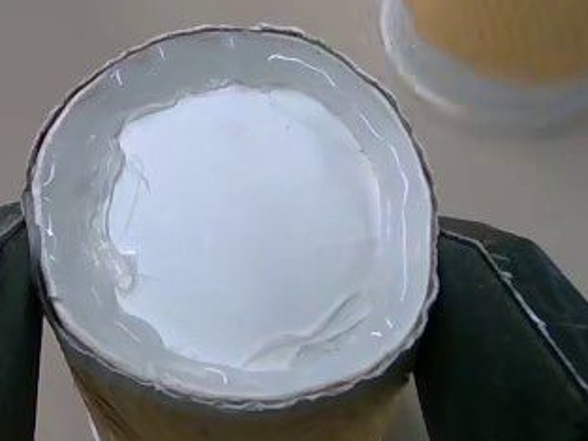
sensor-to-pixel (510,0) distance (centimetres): 19.8
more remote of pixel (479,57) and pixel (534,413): pixel (479,57)
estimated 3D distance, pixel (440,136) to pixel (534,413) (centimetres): 14.4
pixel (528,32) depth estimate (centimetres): 20.4
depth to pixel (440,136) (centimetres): 21.0
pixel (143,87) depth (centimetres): 10.2
